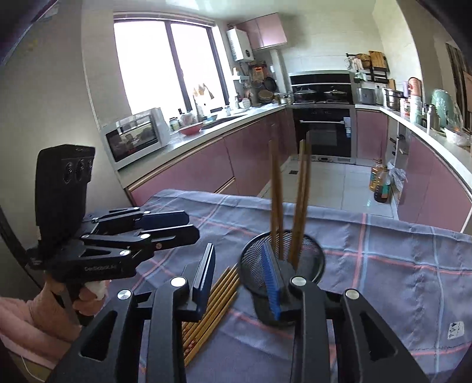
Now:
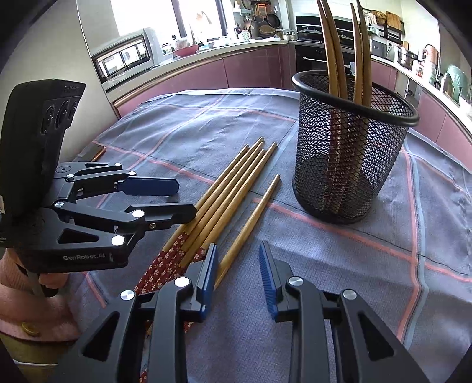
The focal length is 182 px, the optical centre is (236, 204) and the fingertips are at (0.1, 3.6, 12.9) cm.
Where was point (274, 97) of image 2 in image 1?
[256, 210]
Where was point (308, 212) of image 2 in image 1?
[260, 319]
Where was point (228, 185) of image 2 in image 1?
[212, 300]
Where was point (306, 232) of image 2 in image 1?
[256, 332]
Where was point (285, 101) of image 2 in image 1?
[263, 214]
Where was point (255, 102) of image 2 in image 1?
[241, 217]
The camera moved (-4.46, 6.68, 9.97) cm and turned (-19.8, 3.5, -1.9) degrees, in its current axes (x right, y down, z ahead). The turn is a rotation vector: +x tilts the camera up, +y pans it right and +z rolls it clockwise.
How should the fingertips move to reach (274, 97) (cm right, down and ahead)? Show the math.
Match in image 1: (256, 210)
Lens distortion: too large to triangulate
Estimated depth ~ 26.7 cm
Right of the camera ~ 6.5 cm
Down from the camera ~ -18.3 cm
From the fingertips = (right, down, depth) - fingertips = (6.5, -18.3, 26.7) - (0.1, 3.6, 12.9) = (6.4, -21.9, 13.8) cm
Would the fingertips close on that exact spot? no
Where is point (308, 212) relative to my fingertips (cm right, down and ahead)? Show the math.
Match in image 1: (260, 319)
Lens distortion: large, but it has little effect on this depth
With the camera's turn undone = (260, 319) rotated by (19.8, -3.5, 1.9) degrees = (244, 244)
Disparity in x = 244 - 308 = -64 px
Pixels from centre = 244 - 236 = 8 px
Depth = (focal length * move right - pixels from centre * move ahead) / disparity = (182 * (-4.46) - 8 * 9.97) / (-64) = (-811.72 - 79.76) / (-64) = -891.48 / (-64) = 13.9 cm
Right of the camera ~ 5.8 cm
Down from the camera ~ 0.7 cm
From the fingertips = (right, down, depth) - fingertips = (5.8, 0.7, 13.9) - (0.1, 3.6, 12.9) = (5.7, -2.9, 1.0) cm
Would the fingertips close on that exact spot? no
